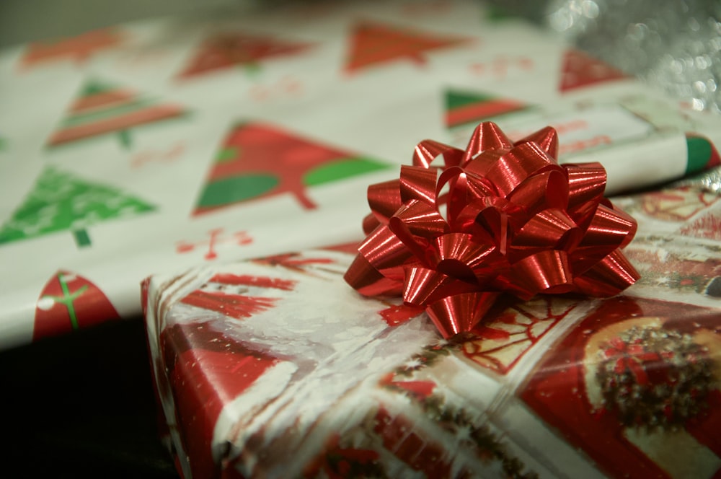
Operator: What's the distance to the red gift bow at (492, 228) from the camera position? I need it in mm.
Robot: 275 mm
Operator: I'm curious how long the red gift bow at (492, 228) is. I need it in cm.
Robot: 7.3 cm
